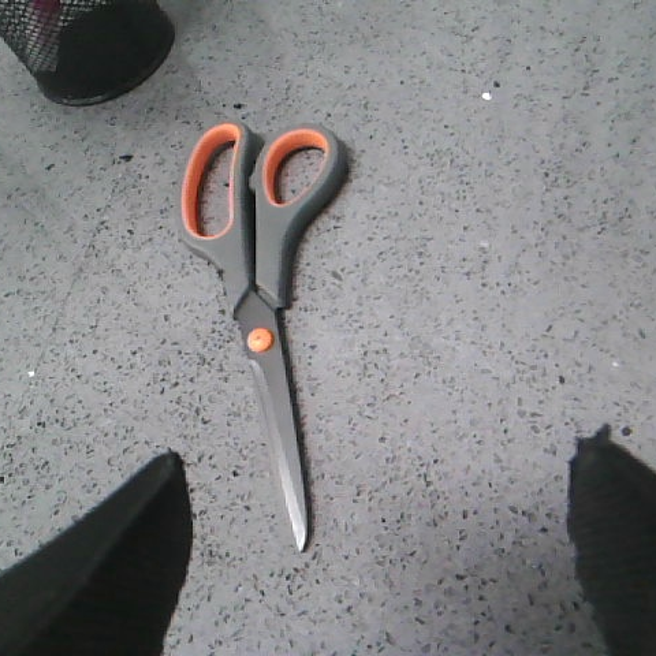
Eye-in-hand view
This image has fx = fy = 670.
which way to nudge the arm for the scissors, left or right Hmm, left.
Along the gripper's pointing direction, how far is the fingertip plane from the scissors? Around 17.8 centimeters forward.
